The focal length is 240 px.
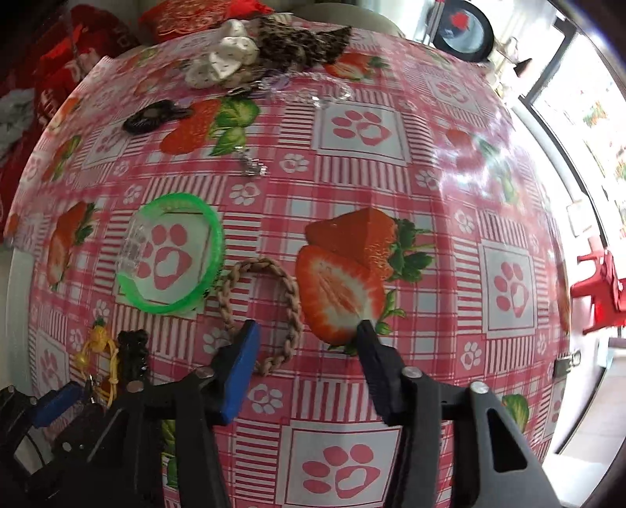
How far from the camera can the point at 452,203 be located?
150mm

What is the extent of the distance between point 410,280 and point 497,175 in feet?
0.51

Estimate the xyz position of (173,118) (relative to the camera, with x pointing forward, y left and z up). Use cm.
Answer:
(16.9, 12.4, 13.9)

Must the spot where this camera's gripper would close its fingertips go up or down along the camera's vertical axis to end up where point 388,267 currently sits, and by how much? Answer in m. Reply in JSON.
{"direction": "up", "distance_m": 0.036}

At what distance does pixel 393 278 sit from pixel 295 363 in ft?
0.24

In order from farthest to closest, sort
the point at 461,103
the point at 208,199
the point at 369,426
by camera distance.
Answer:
the point at 461,103, the point at 208,199, the point at 369,426

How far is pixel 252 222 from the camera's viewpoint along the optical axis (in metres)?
0.14

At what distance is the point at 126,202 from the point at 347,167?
6.74 inches

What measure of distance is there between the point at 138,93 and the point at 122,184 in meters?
0.17

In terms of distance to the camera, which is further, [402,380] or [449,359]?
[449,359]

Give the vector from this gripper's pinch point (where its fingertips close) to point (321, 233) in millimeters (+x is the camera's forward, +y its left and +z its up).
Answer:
(12, -8, 56)

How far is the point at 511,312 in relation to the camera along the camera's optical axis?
0.427 ft

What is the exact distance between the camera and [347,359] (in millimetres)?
122

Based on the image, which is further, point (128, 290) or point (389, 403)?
point (128, 290)

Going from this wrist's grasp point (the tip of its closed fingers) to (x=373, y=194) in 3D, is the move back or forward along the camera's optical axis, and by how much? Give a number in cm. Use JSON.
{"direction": "forward", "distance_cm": 2.0}

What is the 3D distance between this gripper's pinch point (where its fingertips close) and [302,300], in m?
0.02

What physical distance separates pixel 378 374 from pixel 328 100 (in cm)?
21.0

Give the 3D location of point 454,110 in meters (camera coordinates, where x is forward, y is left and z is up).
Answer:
(0.187, -0.165, 0.175)

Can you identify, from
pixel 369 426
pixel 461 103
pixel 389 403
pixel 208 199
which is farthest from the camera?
pixel 461 103

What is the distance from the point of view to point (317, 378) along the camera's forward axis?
0.12 meters

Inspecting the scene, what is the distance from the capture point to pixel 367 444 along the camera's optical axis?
10.8 centimetres

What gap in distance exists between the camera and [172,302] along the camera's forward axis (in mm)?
128

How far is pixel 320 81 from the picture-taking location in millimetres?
184

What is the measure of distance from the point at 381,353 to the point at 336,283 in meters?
0.05

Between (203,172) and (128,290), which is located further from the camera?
(203,172)

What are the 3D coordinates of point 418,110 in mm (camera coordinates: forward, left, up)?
(178, -108, 152)

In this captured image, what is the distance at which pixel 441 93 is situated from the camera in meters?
0.19
